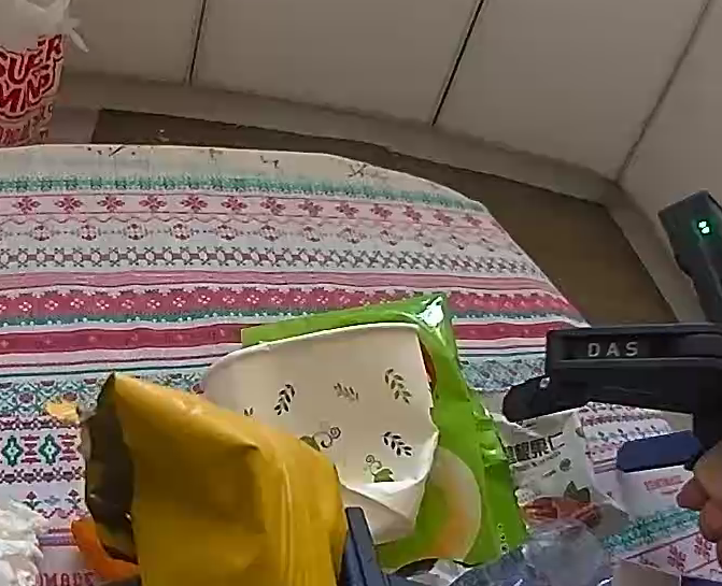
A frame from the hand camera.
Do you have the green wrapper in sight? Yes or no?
yes

